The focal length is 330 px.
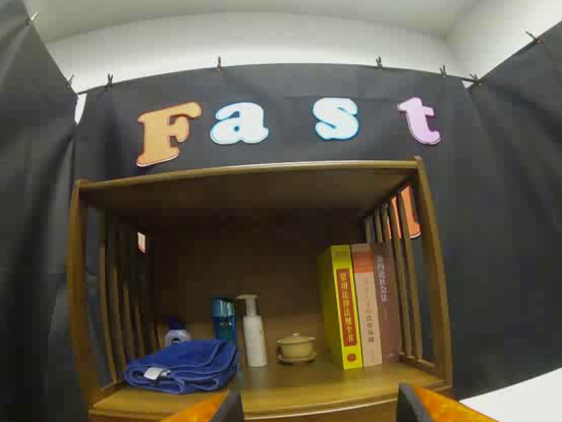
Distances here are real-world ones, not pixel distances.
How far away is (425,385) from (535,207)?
4.638 feet

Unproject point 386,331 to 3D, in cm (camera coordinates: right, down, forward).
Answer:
(22.0, 28.7, 63.2)

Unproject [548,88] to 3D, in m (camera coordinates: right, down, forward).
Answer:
(1.357, -0.842, 1.237)

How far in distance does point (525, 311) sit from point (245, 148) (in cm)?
162.0

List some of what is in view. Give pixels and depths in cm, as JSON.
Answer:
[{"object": "countertop", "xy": [308, 389], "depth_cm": 48.1}, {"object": "wooden cabinet", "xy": [268, 371], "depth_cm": 65.0}, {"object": "folded blue towel", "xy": [181, 366], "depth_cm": 52.7}, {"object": "white pump bottle", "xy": [254, 329], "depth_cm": 74.3}]

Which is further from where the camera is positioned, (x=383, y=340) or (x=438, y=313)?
(x=383, y=340)

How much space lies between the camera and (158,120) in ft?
5.147

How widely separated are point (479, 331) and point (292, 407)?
4.051 ft

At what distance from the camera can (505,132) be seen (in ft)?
5.082

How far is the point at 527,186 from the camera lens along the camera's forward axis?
4.476 ft

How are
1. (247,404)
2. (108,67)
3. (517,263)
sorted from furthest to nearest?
(108,67) > (517,263) > (247,404)

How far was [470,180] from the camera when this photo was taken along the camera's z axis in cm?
151.4

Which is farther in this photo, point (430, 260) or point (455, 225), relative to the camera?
point (455, 225)

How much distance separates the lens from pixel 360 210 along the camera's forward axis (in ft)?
2.666

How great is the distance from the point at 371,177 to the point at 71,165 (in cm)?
142.1

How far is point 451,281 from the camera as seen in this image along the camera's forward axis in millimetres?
1306

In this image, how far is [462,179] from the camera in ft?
4.954

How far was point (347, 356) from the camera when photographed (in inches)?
24.06
